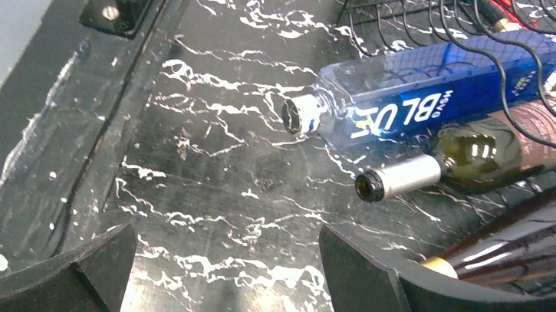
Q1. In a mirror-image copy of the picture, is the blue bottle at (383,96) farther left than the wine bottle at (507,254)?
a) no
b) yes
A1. a

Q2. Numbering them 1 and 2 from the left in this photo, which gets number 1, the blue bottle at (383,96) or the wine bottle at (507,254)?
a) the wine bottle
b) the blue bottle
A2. b

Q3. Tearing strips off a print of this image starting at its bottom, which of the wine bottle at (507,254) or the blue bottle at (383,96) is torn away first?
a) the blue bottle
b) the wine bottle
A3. b

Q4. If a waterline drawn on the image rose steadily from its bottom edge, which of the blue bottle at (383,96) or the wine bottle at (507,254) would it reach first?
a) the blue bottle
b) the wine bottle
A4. b

